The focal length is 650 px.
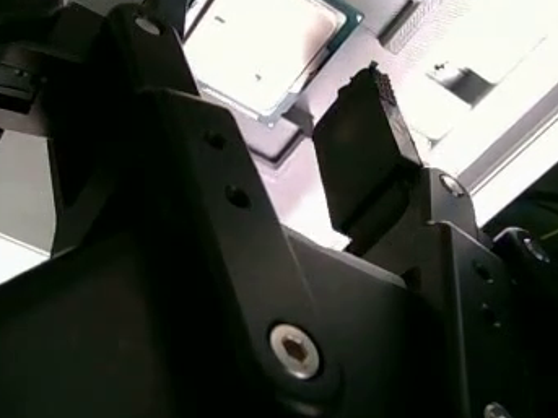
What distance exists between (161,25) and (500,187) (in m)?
0.134

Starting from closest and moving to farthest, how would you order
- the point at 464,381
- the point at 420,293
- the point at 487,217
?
the point at 464,381
the point at 420,293
the point at 487,217

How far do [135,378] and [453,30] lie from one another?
13.8 cm

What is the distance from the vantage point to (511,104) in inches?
7.55

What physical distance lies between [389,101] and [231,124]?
2.54 inches

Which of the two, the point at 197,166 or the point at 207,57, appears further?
the point at 207,57

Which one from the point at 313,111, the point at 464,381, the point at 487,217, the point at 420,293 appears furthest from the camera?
the point at 487,217

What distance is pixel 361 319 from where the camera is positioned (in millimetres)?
91

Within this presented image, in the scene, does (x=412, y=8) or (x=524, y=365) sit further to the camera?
(x=412, y=8)

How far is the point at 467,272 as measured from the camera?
4.11 inches

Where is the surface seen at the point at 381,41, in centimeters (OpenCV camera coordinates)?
(2.4, -4.0, 15.5)

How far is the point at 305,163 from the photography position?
191 mm

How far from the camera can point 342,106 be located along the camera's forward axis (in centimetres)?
15.6

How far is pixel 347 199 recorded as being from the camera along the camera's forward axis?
5.68 inches

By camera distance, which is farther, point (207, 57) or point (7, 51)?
point (207, 57)

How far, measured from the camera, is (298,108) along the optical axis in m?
0.173

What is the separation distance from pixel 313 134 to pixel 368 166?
2.6 centimetres

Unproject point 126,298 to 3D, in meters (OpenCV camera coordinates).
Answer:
(-0.017, 0.010, 0.073)

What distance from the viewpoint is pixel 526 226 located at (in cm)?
138.0

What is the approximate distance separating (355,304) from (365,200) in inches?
1.98

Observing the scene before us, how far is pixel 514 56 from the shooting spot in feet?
0.596

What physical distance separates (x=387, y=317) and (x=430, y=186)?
41mm

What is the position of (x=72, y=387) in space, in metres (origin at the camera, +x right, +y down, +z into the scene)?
(-0.020, 0.017, 0.062)
